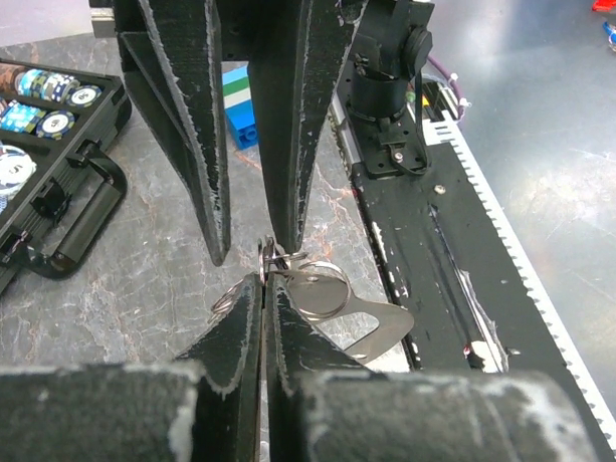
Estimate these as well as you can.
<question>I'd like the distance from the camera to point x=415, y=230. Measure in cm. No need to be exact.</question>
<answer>43</answer>
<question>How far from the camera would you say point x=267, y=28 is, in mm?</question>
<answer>137</answer>
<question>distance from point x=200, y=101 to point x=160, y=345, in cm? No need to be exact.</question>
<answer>30</answer>
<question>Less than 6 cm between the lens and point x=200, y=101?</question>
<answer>no</answer>
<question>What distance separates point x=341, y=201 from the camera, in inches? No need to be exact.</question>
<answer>18</answer>
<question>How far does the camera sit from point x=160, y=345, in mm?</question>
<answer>368</answer>
